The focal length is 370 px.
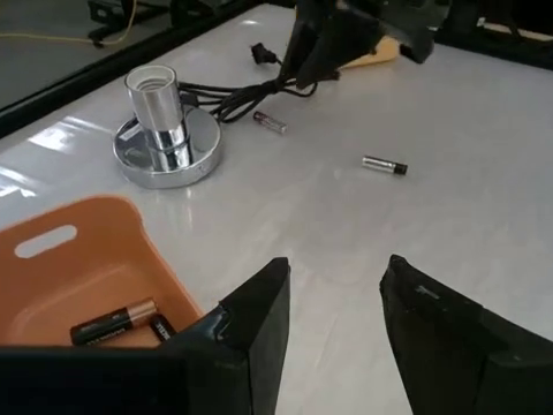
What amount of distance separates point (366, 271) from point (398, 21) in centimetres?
19.1

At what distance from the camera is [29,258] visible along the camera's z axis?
0.23 metres

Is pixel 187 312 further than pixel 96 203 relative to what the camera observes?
No

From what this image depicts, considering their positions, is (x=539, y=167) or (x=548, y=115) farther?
(x=548, y=115)

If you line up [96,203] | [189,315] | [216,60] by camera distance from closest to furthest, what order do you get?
[189,315]
[96,203]
[216,60]

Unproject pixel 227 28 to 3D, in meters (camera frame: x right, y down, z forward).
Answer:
(-0.078, -0.288, 0.604)

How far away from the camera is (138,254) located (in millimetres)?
249

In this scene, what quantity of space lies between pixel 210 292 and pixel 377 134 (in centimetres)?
25.1

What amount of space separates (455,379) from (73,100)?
48.8 cm

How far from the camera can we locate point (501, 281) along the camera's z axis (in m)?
0.27

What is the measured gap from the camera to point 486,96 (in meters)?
0.47

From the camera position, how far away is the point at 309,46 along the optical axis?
0.35m

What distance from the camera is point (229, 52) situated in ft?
1.77

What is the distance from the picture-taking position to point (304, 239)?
294mm

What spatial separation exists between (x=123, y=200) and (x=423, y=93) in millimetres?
397

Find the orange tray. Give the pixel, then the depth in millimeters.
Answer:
[46,289], 243 millimeters

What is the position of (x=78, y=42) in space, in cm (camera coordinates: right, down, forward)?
(-152.4, -127.6, 292.4)

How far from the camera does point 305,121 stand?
0.41m
